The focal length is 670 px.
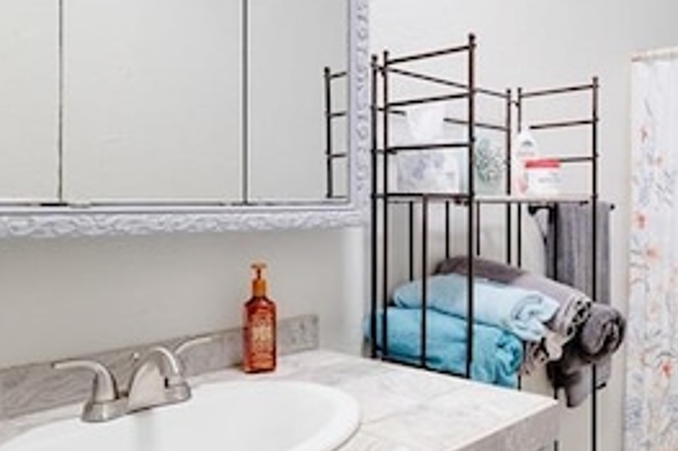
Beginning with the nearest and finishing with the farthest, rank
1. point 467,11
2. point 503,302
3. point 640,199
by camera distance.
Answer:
point 503,302, point 467,11, point 640,199

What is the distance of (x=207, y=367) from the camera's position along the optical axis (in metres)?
1.29

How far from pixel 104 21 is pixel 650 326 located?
201 cm

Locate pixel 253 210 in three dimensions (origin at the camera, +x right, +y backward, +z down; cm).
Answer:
(-14, -127, -3)

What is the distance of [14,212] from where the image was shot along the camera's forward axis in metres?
1.02

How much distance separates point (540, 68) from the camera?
2003 mm

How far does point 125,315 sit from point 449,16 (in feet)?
3.54

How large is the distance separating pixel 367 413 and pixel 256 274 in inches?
15.2

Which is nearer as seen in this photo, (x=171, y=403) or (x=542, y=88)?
(x=171, y=403)

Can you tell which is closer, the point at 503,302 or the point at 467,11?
the point at 503,302

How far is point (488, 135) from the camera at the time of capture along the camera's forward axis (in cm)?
166

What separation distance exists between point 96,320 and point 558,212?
1183mm

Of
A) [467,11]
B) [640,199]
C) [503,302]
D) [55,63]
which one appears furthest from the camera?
[640,199]

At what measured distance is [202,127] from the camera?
49.1 inches

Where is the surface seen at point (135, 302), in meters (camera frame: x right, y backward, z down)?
(-0.33, -1.22, 0.13)

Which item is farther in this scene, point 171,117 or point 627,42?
point 627,42

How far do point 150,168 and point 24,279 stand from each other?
249 millimetres

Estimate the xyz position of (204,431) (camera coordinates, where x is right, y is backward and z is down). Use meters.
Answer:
(-0.20, -1.13, 0.33)

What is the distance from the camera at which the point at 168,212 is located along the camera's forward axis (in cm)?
117

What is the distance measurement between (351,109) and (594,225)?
0.77 meters

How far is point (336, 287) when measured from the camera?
4.98ft

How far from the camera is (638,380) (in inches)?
91.9

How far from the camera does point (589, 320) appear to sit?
1.45 meters
